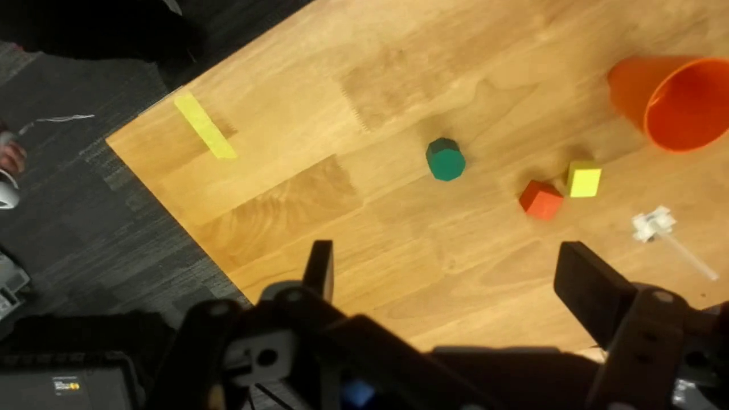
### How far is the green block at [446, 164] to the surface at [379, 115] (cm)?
9.4

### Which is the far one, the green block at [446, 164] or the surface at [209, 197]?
surface at [209, 197]

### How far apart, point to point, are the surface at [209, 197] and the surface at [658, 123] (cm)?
49.3

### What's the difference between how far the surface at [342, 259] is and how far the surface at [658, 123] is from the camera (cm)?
17.7

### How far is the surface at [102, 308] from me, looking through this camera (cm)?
164.5

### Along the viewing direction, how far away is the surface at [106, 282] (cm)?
158.3

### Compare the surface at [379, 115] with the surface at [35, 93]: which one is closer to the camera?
surface at [379, 115]

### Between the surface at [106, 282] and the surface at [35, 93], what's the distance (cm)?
70.8

